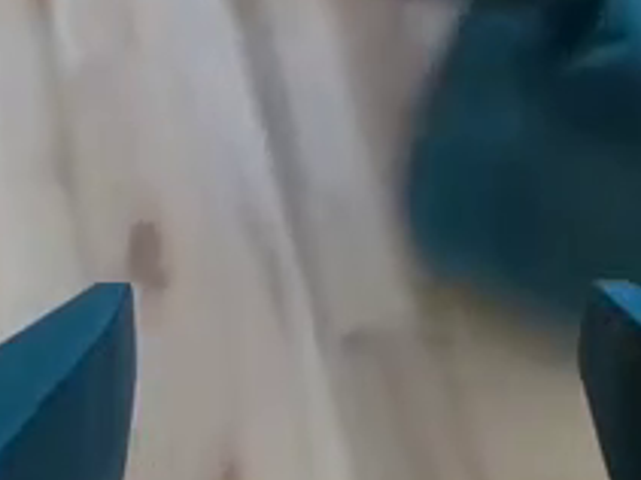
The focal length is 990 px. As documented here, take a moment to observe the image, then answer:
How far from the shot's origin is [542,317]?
0.429m

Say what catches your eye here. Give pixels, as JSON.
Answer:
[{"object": "hat", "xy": [627, 123]}]

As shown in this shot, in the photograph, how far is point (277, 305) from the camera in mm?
441

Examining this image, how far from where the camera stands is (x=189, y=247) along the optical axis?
454 millimetres

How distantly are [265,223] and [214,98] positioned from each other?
0.234 ft

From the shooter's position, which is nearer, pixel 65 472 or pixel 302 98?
pixel 65 472

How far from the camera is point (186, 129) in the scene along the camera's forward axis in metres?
0.474

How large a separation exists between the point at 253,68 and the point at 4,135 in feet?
0.422

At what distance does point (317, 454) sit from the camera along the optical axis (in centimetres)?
41.9

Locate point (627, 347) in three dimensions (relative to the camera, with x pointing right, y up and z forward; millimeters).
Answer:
(29, -10, 97)

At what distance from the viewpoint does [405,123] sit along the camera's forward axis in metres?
0.465

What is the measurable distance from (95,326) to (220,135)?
1.269 ft

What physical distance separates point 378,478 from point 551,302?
10.5 centimetres

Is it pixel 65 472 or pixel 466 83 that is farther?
pixel 466 83

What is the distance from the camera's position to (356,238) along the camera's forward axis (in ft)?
1.471

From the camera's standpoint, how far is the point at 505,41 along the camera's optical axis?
447 millimetres

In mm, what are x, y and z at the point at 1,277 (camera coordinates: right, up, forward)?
(-149, -17, 456)

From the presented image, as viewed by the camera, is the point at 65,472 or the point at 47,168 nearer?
the point at 65,472
